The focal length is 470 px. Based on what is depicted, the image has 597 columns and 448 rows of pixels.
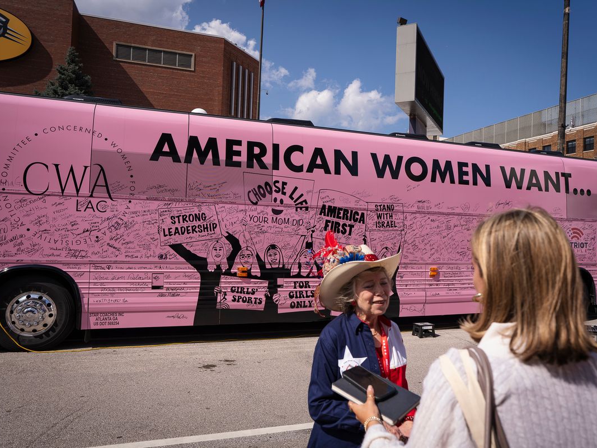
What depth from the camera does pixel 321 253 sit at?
2.83 m

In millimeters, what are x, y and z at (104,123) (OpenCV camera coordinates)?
(-2817, -1463, 6904)

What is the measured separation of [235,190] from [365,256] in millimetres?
5041

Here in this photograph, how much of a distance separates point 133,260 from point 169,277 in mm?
578

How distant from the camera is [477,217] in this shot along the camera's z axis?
909 centimetres

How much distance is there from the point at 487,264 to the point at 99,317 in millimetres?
6476

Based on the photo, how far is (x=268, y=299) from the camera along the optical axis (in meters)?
7.51

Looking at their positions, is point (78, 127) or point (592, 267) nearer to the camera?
point (78, 127)

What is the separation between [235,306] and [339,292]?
192 inches

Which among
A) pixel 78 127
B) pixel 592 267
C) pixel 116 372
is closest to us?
pixel 116 372

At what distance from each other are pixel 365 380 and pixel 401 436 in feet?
1.19

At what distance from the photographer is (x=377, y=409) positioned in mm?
1656

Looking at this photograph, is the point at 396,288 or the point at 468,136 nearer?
the point at 396,288

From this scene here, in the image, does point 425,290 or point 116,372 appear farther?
point 425,290

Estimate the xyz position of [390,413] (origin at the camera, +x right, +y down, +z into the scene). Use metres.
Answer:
(0.32, 0.66, 1.62)

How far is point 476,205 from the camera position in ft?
29.9

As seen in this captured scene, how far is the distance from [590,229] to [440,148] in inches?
160

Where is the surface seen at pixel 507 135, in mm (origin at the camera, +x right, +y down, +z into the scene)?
(27534, -11667, 61059)

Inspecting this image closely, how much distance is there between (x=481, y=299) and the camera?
146cm

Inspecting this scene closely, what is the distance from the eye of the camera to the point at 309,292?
7.81 metres

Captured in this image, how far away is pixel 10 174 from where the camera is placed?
650 cm

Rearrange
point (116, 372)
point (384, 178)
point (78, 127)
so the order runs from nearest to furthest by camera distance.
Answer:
point (116, 372), point (78, 127), point (384, 178)

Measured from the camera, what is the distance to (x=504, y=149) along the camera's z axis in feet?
31.3
